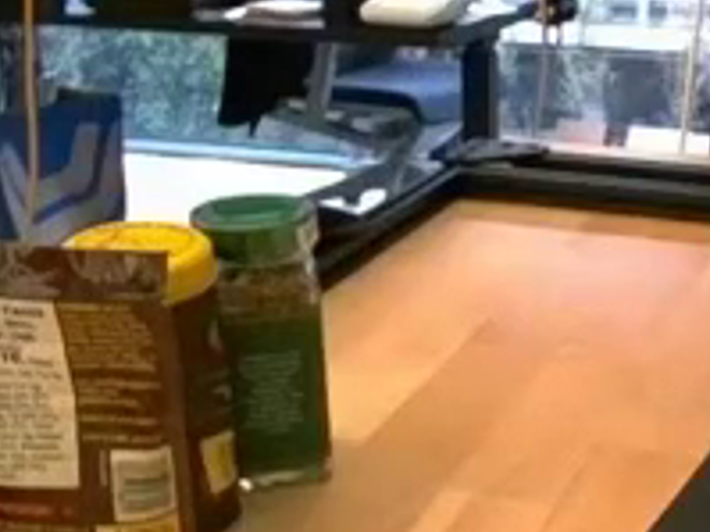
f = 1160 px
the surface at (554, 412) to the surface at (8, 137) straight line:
2.6 meters.
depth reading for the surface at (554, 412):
0.5 meters.
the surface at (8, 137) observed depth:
2.9 meters.
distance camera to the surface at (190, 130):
3.9 meters.
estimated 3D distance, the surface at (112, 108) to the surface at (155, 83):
0.6 meters.
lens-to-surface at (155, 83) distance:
3.9 meters.
